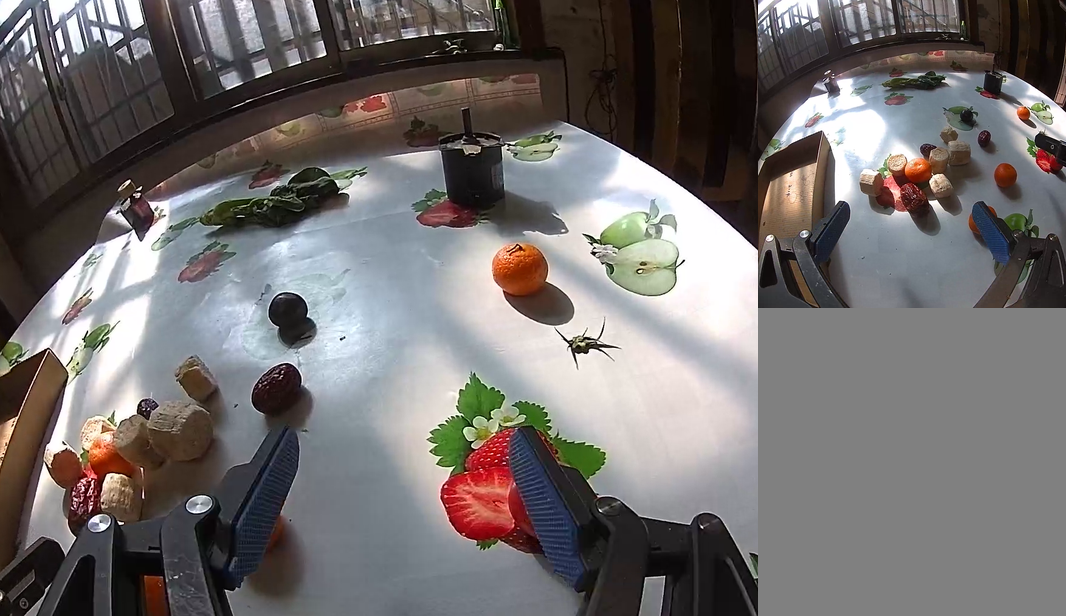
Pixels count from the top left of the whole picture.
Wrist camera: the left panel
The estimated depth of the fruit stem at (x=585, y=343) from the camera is 178 mm.
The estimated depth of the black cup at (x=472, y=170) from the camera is 306 mm.
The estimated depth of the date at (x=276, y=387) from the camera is 190 mm.
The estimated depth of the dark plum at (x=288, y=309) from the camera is 241 mm.
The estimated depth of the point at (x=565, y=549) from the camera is 61 mm.
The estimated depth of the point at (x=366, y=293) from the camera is 261 mm.
